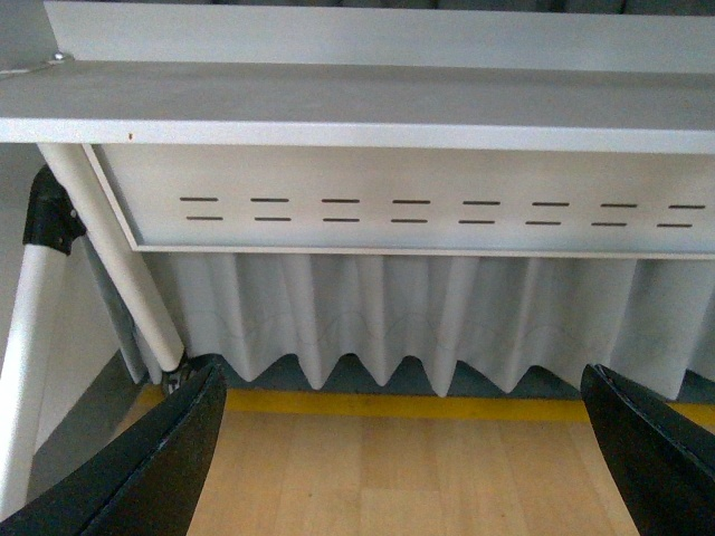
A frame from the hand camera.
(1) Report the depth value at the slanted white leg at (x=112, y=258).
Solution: 548 millimetres
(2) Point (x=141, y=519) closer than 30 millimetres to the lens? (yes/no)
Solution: No
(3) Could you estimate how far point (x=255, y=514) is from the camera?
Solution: 636 millimetres
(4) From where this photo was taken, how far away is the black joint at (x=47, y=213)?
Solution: 471 millimetres
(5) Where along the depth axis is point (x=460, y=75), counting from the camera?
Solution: 502 millimetres
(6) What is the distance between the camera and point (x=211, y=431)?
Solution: 93 millimetres
